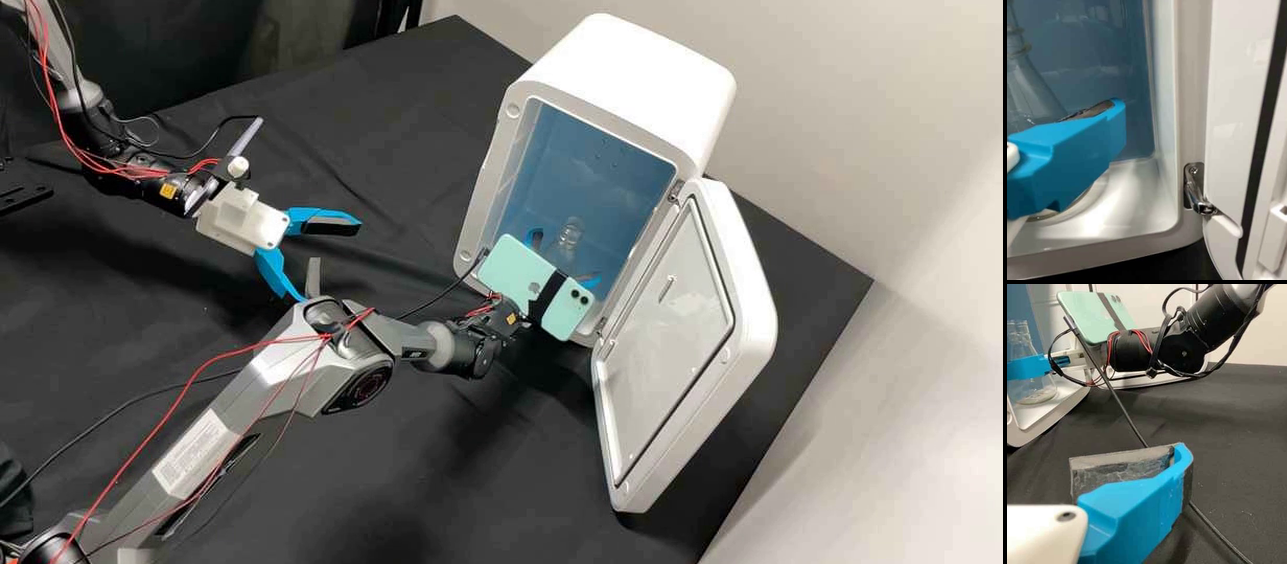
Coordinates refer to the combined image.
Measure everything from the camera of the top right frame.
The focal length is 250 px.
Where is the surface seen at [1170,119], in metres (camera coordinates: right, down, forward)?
(0.013, -0.011, 0.142)

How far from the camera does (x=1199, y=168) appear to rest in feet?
0.46

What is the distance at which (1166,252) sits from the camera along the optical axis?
0.18 m

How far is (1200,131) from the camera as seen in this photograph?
0.421 ft

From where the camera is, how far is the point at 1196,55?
0.11m

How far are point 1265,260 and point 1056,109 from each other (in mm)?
150

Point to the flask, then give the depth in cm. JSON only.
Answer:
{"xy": [1009, 70], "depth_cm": 14.8}

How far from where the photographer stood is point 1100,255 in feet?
0.56

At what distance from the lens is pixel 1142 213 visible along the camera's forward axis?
179 mm

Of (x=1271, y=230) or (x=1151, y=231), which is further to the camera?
(x=1151, y=231)

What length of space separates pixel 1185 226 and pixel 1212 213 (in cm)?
3.6

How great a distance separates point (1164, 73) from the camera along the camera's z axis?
0.14 metres

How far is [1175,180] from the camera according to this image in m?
0.15

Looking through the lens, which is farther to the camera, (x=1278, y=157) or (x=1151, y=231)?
(x=1151, y=231)

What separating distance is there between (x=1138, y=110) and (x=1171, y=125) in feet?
0.26

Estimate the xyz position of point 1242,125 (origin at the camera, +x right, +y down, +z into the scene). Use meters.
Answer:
(0.038, -0.006, 0.100)

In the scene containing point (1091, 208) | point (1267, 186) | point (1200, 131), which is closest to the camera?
point (1267, 186)
